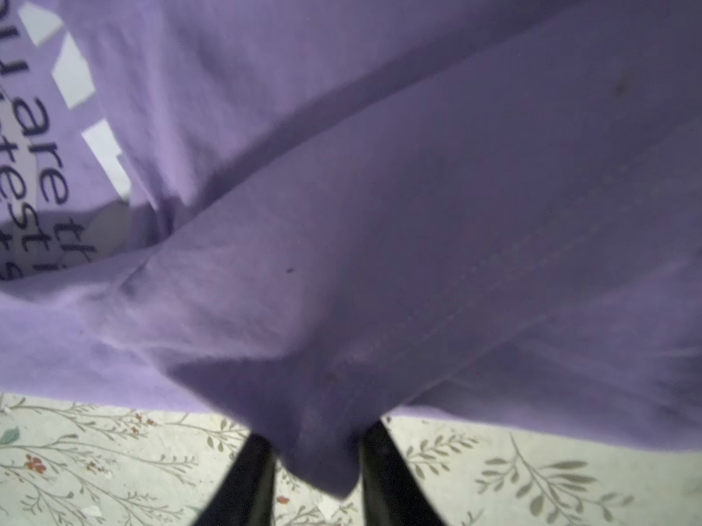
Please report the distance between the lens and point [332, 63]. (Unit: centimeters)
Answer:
8
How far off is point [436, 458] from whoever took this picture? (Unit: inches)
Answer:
5
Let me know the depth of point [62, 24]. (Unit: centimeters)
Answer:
8
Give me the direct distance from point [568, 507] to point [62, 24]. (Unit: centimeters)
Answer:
23
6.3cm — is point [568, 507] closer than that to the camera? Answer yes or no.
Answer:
no
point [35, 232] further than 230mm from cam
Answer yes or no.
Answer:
no
